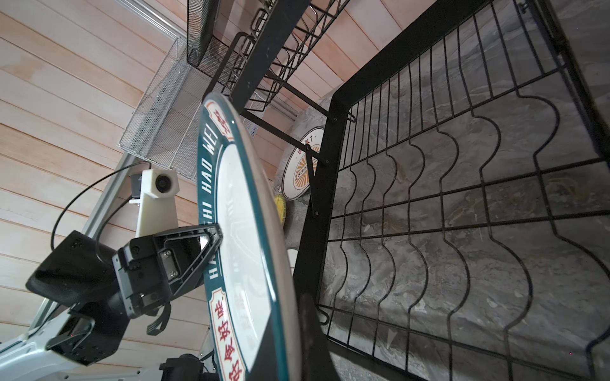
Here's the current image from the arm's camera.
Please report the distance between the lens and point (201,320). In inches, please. approx. 29.2 inches
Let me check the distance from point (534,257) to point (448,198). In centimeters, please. approx. 8.3 centimeters
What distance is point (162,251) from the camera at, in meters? approx. 0.215 meters
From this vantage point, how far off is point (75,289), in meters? approx. 0.234 meters
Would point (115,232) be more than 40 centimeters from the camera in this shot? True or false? true
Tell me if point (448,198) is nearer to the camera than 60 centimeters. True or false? true
